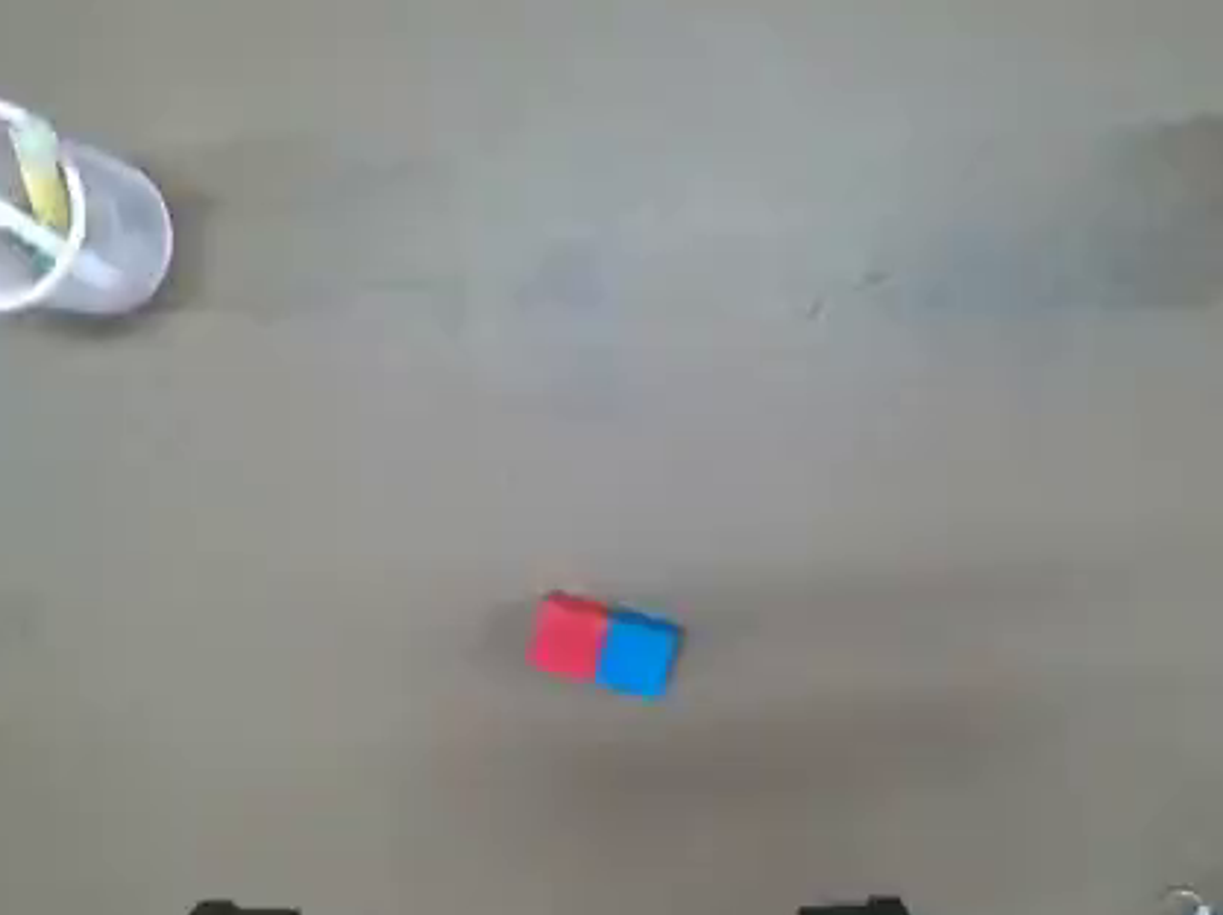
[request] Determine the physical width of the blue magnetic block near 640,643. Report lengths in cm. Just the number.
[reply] 3.7
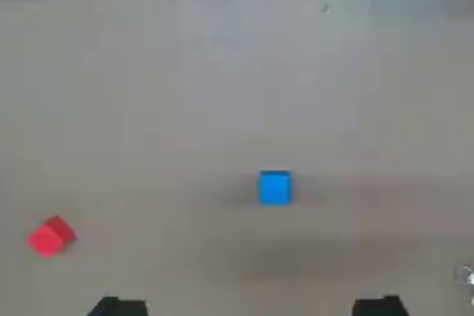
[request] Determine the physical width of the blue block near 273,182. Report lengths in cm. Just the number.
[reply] 4.0
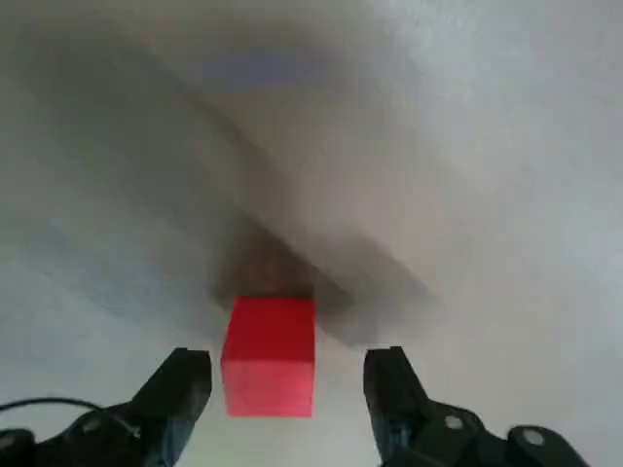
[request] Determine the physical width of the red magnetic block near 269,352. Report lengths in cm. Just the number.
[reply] 3.2
